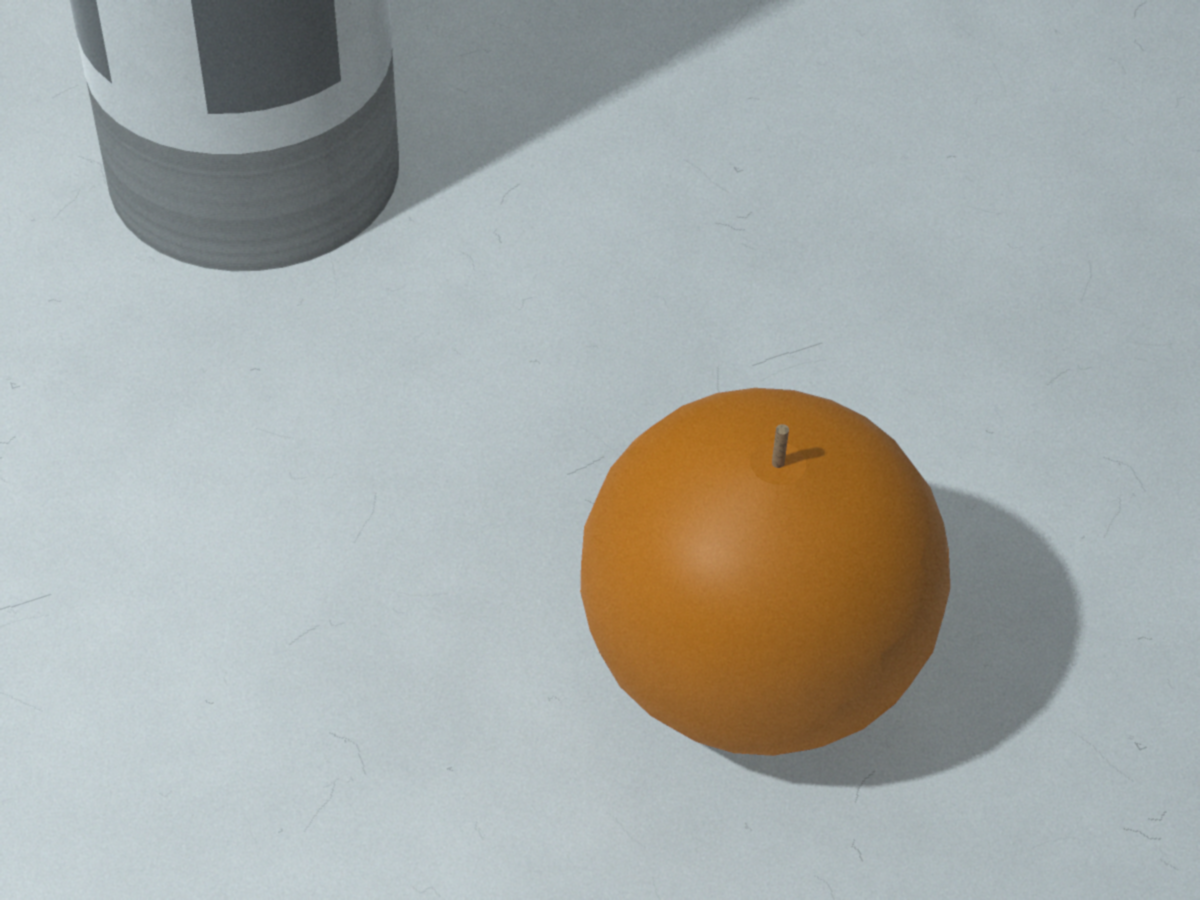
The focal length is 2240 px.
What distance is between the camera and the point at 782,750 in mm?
451

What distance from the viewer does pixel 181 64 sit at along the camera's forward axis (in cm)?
51.3

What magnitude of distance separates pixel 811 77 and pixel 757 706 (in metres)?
0.237

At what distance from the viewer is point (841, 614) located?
43.0 centimetres

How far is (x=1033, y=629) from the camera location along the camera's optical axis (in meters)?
0.500

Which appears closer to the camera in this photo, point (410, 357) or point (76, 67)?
point (410, 357)

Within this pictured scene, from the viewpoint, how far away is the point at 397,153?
0.584 m

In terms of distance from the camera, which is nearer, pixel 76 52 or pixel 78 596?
pixel 78 596

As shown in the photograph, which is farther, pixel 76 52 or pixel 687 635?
pixel 76 52

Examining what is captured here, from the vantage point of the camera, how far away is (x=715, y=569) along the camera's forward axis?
42.9 centimetres

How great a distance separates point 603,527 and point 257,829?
96 millimetres

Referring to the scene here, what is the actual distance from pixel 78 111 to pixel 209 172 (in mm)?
81

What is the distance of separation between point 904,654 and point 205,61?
0.210 m

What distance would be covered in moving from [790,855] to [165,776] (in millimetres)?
131

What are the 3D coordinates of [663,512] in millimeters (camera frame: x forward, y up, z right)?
(437, -12, 12)

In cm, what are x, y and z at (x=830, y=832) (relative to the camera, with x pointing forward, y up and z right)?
(46.6, -7.9, 4.8)

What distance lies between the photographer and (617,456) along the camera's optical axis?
52.9cm

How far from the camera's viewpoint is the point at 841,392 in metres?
0.543

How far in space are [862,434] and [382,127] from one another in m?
0.173

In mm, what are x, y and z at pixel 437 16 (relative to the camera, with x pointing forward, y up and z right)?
(629, 122, -46)

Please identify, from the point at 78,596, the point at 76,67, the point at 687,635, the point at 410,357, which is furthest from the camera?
the point at 76,67

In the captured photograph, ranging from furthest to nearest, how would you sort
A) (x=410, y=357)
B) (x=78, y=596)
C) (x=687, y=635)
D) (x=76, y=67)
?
(x=76, y=67)
(x=410, y=357)
(x=78, y=596)
(x=687, y=635)

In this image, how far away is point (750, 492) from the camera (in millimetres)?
434
